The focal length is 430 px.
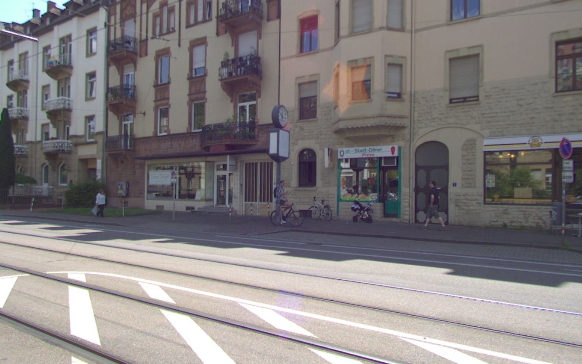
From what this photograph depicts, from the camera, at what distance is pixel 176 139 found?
1102 inches

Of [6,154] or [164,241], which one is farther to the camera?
[6,154]

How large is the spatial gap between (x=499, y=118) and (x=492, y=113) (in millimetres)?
339

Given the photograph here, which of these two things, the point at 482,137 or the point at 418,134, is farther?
the point at 418,134

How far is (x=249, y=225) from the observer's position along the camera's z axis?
19.4 metres

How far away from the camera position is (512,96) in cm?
1744

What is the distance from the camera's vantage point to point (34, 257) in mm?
8924

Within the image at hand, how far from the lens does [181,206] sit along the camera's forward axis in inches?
1084

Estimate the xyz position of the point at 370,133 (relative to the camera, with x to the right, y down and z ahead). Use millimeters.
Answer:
(3636, -2182, 19823)

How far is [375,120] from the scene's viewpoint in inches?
760

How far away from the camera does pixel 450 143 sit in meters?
18.6

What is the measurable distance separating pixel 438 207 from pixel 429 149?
3.47 meters

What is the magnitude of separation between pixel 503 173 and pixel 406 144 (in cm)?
643

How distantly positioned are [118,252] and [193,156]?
16.0 m

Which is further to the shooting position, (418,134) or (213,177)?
(213,177)

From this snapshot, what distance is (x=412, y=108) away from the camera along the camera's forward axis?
1943cm

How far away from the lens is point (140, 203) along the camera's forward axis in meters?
29.9

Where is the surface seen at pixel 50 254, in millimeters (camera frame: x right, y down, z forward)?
(-5478, 1601, 9419)

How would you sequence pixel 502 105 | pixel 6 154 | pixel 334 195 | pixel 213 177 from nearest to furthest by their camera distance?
1. pixel 502 105
2. pixel 334 195
3. pixel 213 177
4. pixel 6 154

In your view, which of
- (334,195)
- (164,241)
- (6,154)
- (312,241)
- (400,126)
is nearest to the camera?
(164,241)

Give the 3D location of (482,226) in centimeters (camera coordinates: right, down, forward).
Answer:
(775, 173, 1777)

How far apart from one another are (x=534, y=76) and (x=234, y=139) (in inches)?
585

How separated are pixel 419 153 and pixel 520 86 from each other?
4.63 metres
